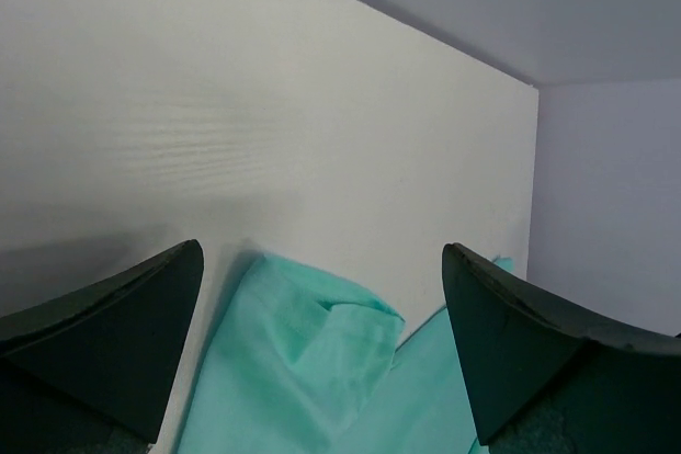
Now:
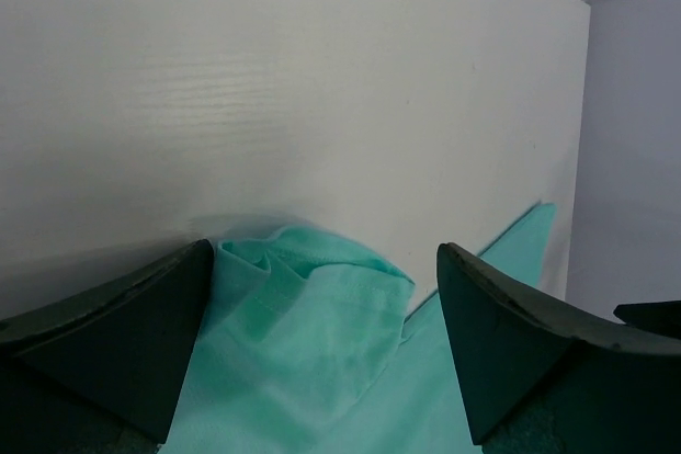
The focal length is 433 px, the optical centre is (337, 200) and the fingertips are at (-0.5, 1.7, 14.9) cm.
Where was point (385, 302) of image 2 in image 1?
[382, 335]
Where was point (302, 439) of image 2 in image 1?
[317, 447]
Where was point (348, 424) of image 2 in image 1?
[348, 438]
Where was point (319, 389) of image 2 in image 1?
[331, 405]
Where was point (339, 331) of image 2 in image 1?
[346, 358]
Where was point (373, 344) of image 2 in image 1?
[370, 370]
